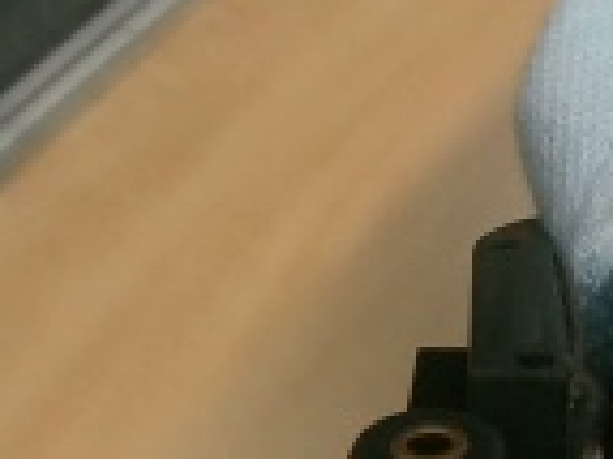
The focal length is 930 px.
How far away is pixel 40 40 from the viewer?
1315 millimetres

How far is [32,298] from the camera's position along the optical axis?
1.255ft

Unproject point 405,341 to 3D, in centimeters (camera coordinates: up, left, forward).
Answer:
(-4.0, -3.6, 33.2)

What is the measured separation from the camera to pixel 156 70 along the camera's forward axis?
419mm

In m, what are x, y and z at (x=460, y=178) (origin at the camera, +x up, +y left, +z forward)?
(0.020, -0.061, 0.356)

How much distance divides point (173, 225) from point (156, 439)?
0.086 m

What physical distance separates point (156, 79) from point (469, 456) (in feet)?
1.191

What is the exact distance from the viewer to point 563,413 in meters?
0.078

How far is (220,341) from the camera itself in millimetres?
353

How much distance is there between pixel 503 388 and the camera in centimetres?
8.0

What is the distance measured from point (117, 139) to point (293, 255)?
0.319 feet

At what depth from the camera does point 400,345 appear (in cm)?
33.2

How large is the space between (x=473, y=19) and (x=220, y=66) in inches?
4.30

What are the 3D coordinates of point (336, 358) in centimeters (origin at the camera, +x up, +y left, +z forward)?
(-4.6, -1.2, 33.7)

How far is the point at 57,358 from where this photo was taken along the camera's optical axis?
1.206 ft

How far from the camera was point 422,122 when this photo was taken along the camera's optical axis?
372 millimetres
